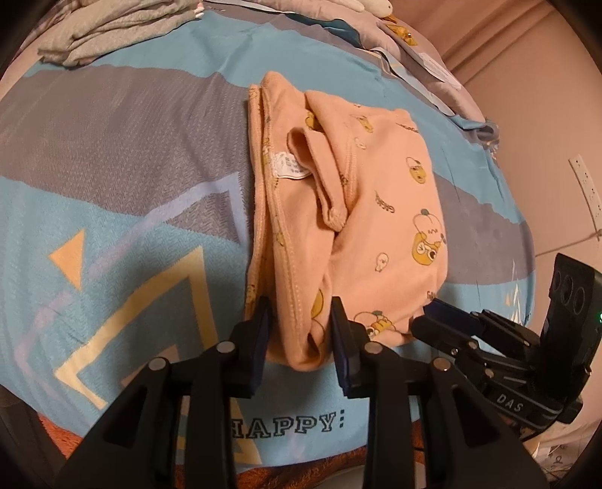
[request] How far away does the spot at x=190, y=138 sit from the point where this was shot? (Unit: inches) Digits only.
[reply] 5.6
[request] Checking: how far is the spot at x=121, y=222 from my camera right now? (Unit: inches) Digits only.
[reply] 4.1
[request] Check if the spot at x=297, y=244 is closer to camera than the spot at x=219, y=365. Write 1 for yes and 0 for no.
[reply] 0
